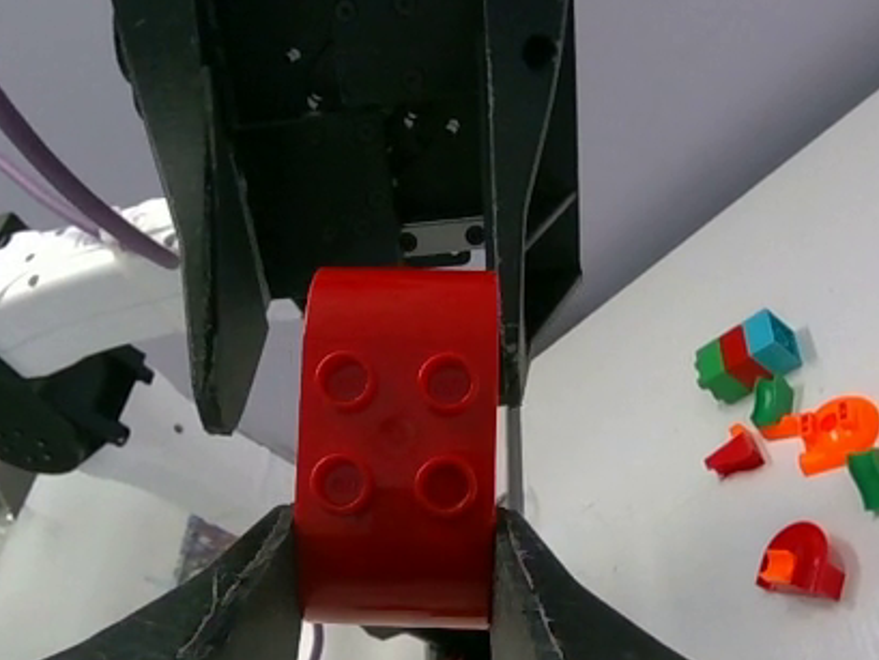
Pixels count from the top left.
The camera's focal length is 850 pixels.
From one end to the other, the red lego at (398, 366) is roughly 5.9 cm.
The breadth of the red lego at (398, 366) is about 3.1 cm.
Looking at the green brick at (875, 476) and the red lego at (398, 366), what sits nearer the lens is the red lego.
